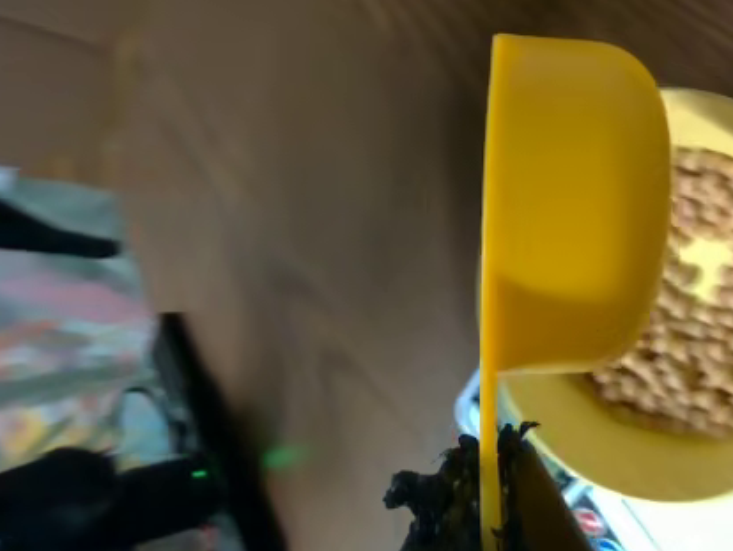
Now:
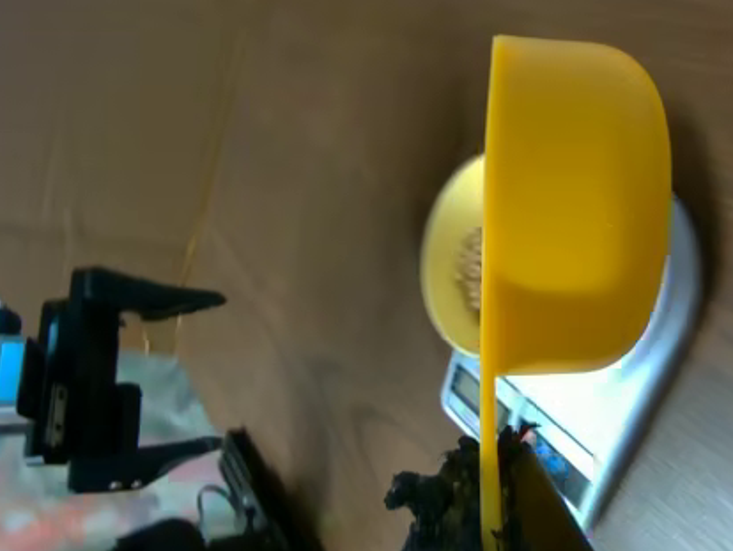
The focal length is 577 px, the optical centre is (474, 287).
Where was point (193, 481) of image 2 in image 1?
[132, 328]
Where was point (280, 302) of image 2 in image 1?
[237, 171]
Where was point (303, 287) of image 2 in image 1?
[269, 162]
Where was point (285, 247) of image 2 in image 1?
[249, 96]
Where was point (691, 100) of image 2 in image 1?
out of view
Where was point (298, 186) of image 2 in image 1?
[272, 11]
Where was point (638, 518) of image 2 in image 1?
out of view
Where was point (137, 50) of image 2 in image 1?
out of view
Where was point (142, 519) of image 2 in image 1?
[73, 362]
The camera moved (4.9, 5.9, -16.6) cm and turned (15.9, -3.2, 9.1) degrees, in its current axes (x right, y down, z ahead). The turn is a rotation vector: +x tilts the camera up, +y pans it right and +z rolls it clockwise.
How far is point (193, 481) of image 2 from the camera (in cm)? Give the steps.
Match in image 1: (132, 328)
Lens distortion: small
Corrected for the turn = (132, 328) rotated by (-15.9, 3.2, -9.1) degrees = (175, 547)
Parallax in y = 547 − 481 = 66 px
Pixels from centre = 547 − 287 = 260 px
Depth = (focal length × move down − pixels from centre × move ahead) ÷ parallax = (577 × 5.9 − 260 × (-16.6)) ÷ 66 = (3404.3 − (-4316)) ÷ 66 = 7720.3 ÷ 66 = 117.0 cm
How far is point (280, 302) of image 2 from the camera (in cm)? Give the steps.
Match in image 1: (237, 171)
Lens distortion: small
Corrected for the turn = (237, 171) rotated by (-15.9, 3.2, -9.1) degrees = (273, 368)
Parallax in y = 368 − 302 = 66 px
Pixels from centre = 368 − 287 = 81 px
Depth = (focal length × move down − pixels from centre × move ahead) ÷ parallax = (577 × 5.9 − 81 × (-16.6)) ÷ 66 = (3404.3 − (-1344.6)) ÷ 66 = 4748.9 ÷ 66 = 72.0 cm
